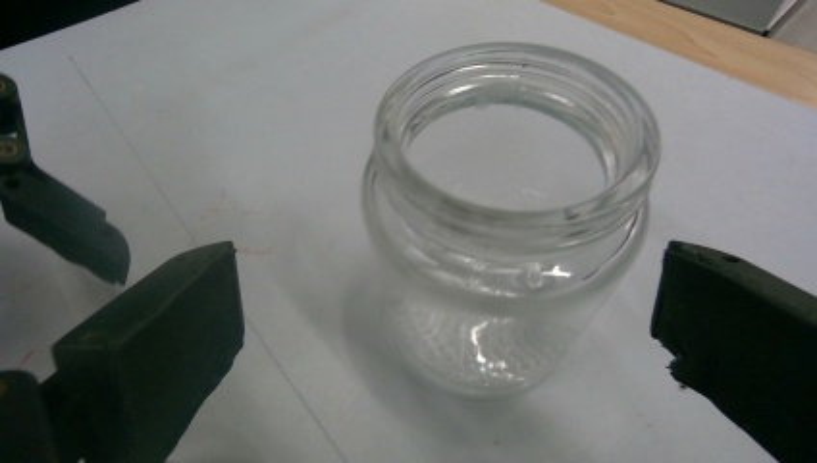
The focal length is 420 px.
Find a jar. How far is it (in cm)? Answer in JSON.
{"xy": [492, 328], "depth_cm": 17.0}
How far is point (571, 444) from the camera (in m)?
0.144
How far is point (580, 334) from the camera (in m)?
0.166
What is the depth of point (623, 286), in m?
0.177
